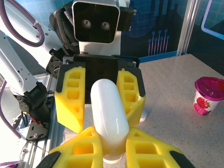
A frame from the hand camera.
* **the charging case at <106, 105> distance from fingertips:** 2.2 cm
